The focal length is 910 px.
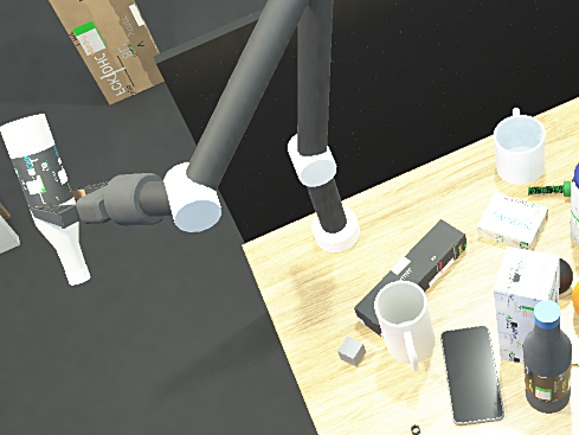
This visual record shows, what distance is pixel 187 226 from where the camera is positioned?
1.064 metres

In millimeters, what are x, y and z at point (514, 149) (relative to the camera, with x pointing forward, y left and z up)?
(1490, -367, 110)

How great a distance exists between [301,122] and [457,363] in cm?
40.6

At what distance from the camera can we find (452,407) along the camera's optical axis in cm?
125.7

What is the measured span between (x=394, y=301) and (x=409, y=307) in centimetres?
3.0

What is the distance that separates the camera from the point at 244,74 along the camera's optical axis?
104.2cm

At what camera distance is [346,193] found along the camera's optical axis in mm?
1970

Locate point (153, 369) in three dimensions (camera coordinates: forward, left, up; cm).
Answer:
(220.5, 33.0, -36.7)

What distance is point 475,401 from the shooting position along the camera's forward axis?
1.254 meters

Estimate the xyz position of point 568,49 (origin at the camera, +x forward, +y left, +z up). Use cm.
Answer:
(186.9, -57.0, 34.3)

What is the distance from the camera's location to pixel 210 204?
1046 mm

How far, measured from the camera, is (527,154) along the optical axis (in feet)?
4.573

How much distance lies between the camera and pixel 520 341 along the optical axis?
122.4cm

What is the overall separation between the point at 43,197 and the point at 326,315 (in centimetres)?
46.0

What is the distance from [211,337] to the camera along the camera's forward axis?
221.9cm
